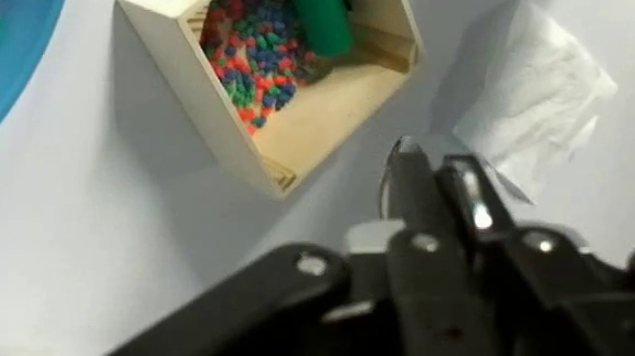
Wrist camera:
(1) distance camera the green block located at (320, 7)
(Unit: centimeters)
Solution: 46.8 cm
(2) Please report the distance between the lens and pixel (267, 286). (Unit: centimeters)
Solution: 11.7 cm
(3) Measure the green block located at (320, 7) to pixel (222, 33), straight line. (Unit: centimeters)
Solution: 6.0 cm
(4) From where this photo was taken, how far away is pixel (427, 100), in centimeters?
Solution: 60.0 cm
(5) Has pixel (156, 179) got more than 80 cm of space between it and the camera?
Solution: No
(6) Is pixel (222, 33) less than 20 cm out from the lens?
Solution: No
